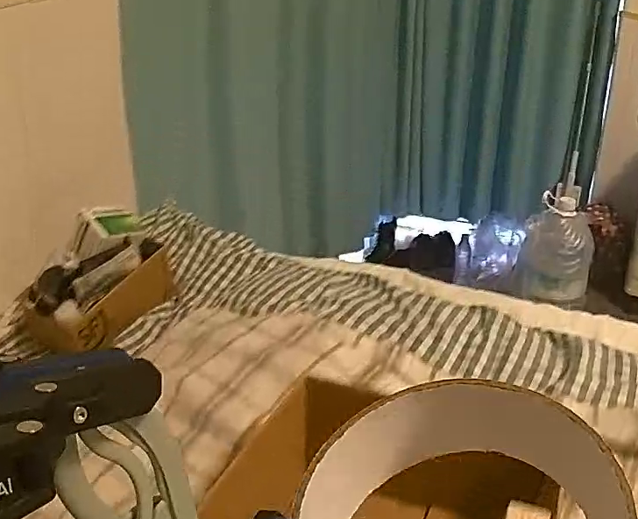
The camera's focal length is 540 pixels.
**Depth reading at pixel (423,134)? Answer in a sentence.**
The z-distance from the camera to pixel (423,134) is 96.6 inches.

**Pixel (506,159) — depth? Answer in a sentence.**
In this image, the depth of pixel (506,159) is roughly 92.5 inches.

**Depth of pixel (190,42) from the viewer? Answer in a sentence.**
From the lens, pixel (190,42) is about 46.8 inches away.

**whether pixel (156,96) is farther from the viewer than pixel (187,402)
Reply YES or NO.**
YES

**Which one is farther, camera-wise: pixel (485,403) or pixel (49,160)? Answer in a sentence.**
Measured from the camera, the farther of pixel (485,403) and pixel (49,160) is pixel (49,160).

